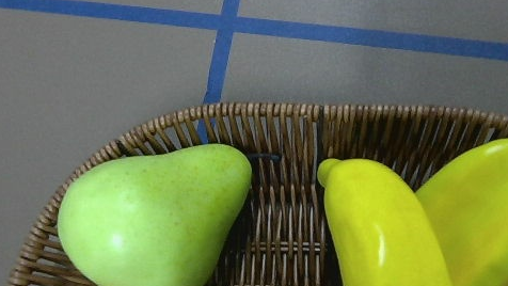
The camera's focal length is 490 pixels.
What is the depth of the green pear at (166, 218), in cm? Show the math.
True size ≈ 7.1 cm
Opposite edges: (77, 178), (223, 243)
Size in pixels = sqrt((223 - 77)^2 + (243 - 178)^2) = 160 px
Depth = focal length * true size / size in pixels = 490 * 7.1 / 160 = 21.7 cm
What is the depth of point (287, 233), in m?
0.27
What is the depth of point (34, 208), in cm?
29.3
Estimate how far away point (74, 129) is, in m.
0.30
